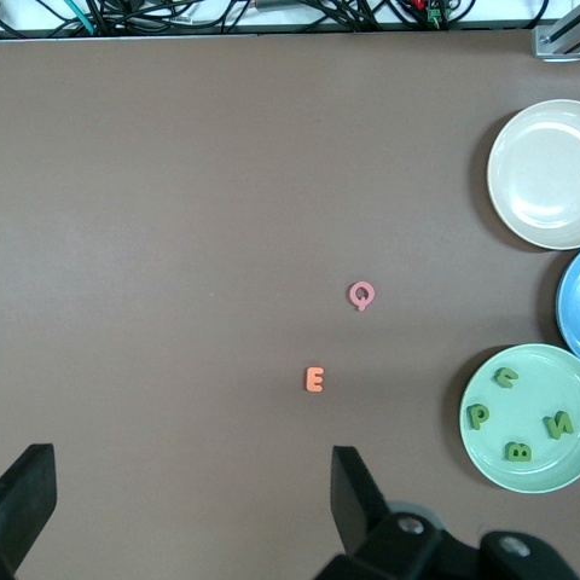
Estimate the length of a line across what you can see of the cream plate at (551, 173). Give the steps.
True size: about 19.6 cm
Edge pixels: (545, 102), (545, 248)
Apparent size = 248 - 102 = 146 px
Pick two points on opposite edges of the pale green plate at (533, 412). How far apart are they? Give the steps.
True size: about 20.0 cm
Edge pixels: (532, 343), (532, 493)
Apparent size = 493 - 343 = 150 px
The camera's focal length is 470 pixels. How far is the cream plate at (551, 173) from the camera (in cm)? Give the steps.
Distance = focal length * true size / apparent size = 470 * 19.6 / 146 = 63.1 cm
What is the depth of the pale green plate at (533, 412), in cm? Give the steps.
Distance = focal length * true size / apparent size = 470 * 20.0 / 150 = 62.7 cm
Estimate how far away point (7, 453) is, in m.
0.629
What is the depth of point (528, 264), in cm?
64.0
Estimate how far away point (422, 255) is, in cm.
63.8
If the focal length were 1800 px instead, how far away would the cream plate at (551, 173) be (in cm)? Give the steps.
Distance = focal length * true size / apparent size = 1800 * 19.6 / 146 = 241.6 cm
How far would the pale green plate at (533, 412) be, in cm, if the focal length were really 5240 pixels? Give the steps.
Distance = focal length * true size / apparent size = 5240 * 20.0 / 150 = 698.7 cm
